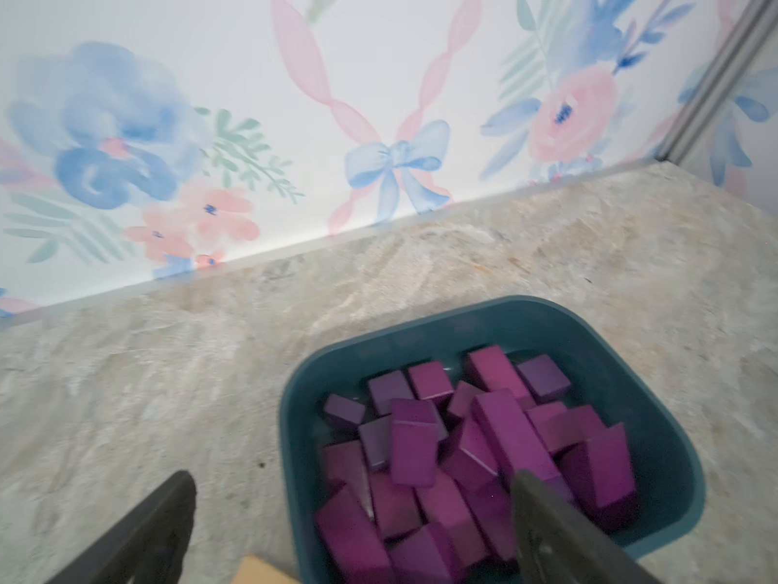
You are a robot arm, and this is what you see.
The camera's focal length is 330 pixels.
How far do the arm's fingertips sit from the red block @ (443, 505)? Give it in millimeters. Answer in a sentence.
The gap between the jaw tips and the red block @ (443, 505) is about 165 mm.

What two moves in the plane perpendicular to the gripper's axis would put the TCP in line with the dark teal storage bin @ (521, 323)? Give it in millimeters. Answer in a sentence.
It's 146 mm right and 61 mm down in the gripper's frame.

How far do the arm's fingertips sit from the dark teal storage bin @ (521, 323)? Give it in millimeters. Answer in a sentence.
The gap between the jaw tips and the dark teal storage bin is about 241 mm.

